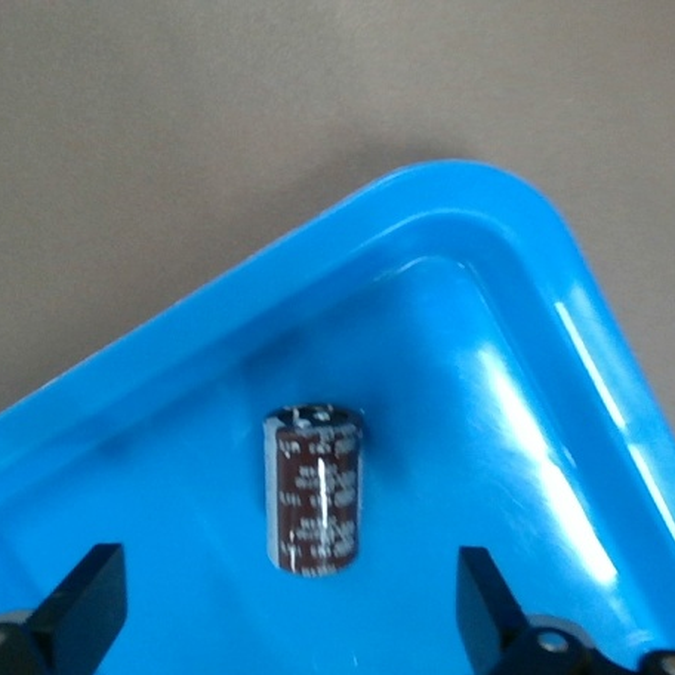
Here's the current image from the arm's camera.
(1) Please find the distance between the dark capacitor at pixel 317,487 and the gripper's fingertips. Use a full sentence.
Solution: The dark capacitor at pixel 317,487 is located 27 mm from the end effector's fingertips.
